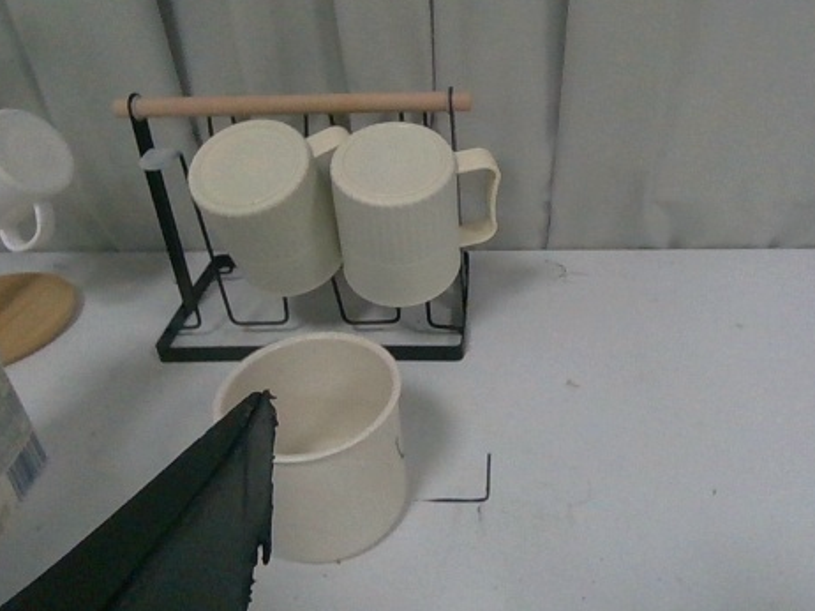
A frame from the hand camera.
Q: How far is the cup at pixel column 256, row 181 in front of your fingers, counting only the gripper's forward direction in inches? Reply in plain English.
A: Estimated 12 inches.
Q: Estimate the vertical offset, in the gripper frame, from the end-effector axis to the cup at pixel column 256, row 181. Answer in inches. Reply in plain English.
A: Move 4 inches down.
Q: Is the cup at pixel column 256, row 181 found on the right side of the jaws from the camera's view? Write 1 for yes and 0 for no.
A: 0
